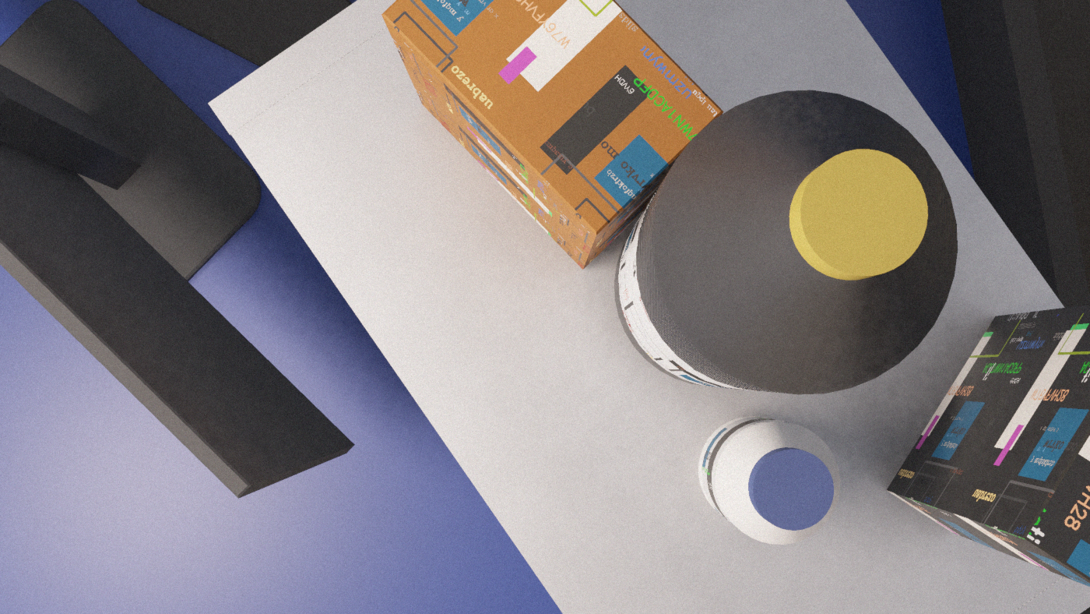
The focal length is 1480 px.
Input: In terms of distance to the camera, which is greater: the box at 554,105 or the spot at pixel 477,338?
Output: the spot at pixel 477,338
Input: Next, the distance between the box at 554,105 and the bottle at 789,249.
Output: 146 millimetres
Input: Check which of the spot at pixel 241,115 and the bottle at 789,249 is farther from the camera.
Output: the spot at pixel 241,115
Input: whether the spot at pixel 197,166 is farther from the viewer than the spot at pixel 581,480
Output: yes
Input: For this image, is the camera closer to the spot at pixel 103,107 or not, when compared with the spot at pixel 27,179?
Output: no
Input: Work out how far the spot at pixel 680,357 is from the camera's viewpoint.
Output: 498 millimetres
